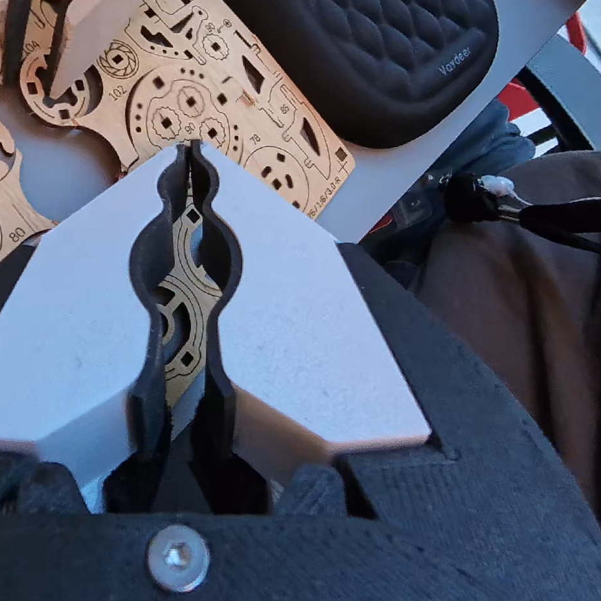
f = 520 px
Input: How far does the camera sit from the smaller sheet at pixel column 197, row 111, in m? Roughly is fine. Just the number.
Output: 0.15
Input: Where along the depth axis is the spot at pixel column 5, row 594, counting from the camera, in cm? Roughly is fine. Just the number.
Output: 5
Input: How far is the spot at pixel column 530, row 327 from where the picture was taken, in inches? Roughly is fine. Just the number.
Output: 12
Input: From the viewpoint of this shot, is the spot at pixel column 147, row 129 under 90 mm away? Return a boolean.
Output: False
